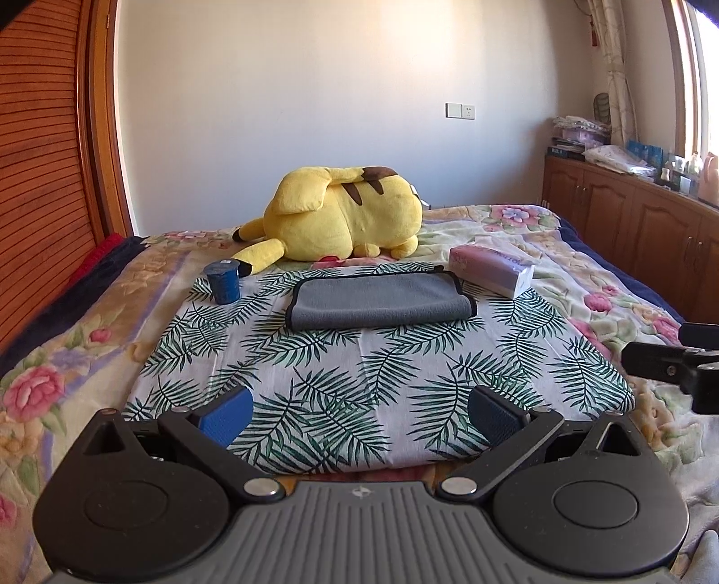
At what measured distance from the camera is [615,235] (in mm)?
1195

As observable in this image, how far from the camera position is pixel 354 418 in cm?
33.7

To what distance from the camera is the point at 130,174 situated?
142.7cm

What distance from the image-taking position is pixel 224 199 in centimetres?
161.0

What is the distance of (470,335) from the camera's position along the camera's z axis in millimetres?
463

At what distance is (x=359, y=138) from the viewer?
5.049 feet

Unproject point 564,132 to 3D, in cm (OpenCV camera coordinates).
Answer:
(112.9, -100.6, 143.2)

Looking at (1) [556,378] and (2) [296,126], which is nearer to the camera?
(1) [556,378]

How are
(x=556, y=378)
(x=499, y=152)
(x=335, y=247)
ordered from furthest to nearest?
1. (x=499, y=152)
2. (x=335, y=247)
3. (x=556, y=378)

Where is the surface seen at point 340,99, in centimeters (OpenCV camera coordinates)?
(-11.3, -105.8, 142.3)

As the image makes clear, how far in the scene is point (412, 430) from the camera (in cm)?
31.5

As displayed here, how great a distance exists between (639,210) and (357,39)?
153.5 cm

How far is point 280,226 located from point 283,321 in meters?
0.29

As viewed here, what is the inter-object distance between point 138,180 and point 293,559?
203.6 centimetres

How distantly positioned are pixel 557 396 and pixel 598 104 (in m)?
2.11

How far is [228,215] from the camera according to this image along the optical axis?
5.445 feet

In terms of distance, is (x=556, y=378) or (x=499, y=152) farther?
(x=499, y=152)

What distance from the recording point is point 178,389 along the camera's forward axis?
14.47 inches

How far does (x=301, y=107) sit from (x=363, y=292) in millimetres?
1339

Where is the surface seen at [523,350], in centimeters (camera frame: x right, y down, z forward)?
(22.3, 5.4, 42.9)

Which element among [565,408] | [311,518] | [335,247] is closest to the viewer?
[311,518]

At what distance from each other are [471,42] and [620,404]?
1852mm

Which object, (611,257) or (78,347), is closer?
(78,347)
